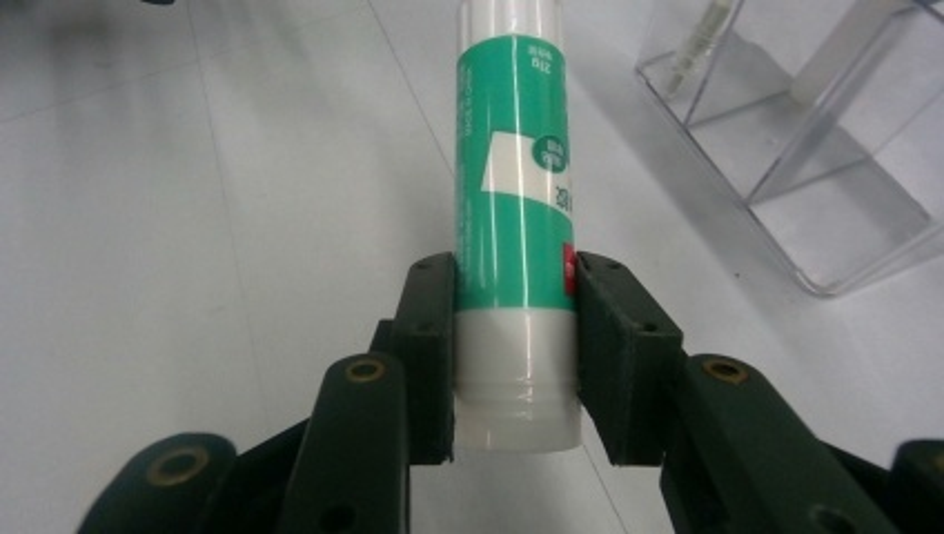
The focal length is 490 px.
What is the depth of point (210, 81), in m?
0.235
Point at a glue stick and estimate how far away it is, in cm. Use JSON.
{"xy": [515, 317], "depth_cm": 7.9}
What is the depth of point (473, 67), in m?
0.089
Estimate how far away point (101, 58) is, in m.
0.247
